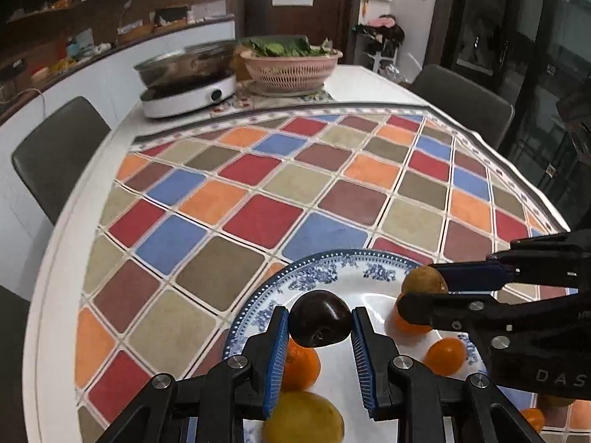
1. Estimate the dark purple plum located at column 320, row 318's real width, not how big it looks in the image. I need it in metres. Leave out the unit.
0.028
2. Please compare the yellow pear located at column 301, row 425 and the blue-and-white plate located at column 322, row 272 and say which is nearer to the camera.
yellow pear
3. Farther one, the pan located at column 186, row 65 or the dark purple plum located at column 320, row 318?
pan
4. Camera distance of the checkered cloth located at column 280, row 190? I need it in metres. Leave out the unit.
0.309
